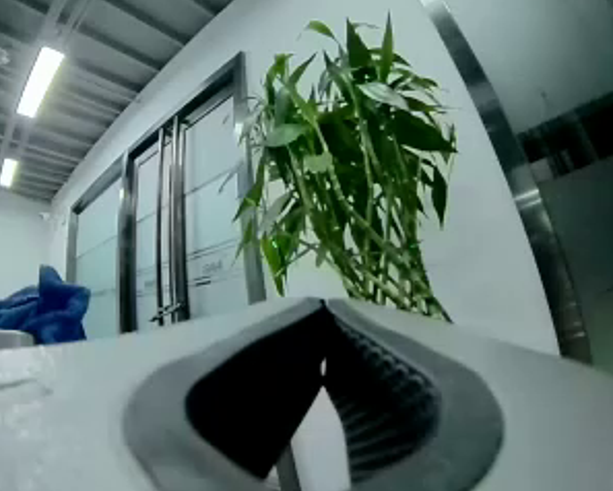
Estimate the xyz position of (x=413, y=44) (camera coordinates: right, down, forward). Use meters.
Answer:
(0.448, -0.808, 1.049)

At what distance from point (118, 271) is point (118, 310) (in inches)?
13.10

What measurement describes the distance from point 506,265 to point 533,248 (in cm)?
9.7

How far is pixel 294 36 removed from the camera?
58.25 inches

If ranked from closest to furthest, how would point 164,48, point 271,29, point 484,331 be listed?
point 484,331 < point 271,29 < point 164,48

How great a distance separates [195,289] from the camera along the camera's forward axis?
200.0cm

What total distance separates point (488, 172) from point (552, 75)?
0.45 metres

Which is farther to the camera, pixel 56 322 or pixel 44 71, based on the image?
pixel 44 71

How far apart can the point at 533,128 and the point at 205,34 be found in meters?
2.50

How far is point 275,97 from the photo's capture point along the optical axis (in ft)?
2.53

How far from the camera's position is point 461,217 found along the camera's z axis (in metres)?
0.98

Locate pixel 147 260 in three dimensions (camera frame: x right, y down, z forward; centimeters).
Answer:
(-125.0, 16.8, 241.5)

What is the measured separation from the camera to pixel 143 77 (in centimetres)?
270.0

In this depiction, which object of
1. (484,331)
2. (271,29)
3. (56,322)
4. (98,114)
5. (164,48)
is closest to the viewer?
(56,322)

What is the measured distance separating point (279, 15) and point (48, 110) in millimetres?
3096

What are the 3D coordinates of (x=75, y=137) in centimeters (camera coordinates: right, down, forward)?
(-307.2, -121.6, 343.8)

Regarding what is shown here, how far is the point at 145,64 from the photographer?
249.2cm

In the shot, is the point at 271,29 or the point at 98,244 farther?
the point at 98,244

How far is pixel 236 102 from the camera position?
172.5 cm

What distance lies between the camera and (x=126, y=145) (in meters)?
2.82

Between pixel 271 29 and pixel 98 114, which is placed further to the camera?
pixel 98 114

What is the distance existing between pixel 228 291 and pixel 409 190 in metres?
1.31

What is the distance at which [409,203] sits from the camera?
0.75 m
